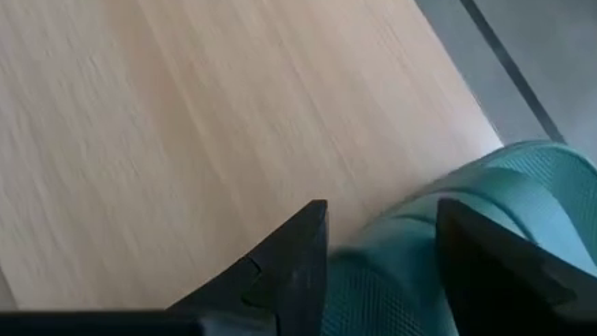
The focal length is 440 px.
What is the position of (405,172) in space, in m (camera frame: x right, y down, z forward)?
(0.045, 0.002, 0.183)

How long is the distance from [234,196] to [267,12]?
0.08 meters

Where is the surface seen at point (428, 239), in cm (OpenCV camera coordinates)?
(3.4, 1.8, 11.2)

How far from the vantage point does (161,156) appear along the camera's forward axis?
0.503 ft

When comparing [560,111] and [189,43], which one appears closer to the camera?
[189,43]

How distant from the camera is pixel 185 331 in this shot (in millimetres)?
36

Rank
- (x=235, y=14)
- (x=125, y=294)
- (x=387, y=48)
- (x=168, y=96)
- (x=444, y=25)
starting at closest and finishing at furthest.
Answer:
(x=125, y=294) < (x=168, y=96) < (x=235, y=14) < (x=387, y=48) < (x=444, y=25)

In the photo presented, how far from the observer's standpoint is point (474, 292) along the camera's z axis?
0.08m

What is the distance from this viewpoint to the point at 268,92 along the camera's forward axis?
0.17 meters

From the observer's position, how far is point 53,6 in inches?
6.24

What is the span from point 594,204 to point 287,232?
0.12m

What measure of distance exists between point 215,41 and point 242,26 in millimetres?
14

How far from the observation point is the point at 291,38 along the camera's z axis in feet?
0.61

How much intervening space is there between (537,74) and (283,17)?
6.220 feet

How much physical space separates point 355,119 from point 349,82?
0.70 inches

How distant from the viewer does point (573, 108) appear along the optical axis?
5.767 ft

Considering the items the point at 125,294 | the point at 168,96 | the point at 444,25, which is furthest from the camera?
the point at 444,25

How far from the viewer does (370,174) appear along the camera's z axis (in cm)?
17.7

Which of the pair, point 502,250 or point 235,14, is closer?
point 502,250

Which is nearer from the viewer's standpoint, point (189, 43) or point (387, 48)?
point (189, 43)

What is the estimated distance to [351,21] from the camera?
202mm

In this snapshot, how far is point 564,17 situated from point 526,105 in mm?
685

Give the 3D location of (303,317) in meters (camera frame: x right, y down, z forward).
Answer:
(0.001, 0.024, 0.072)
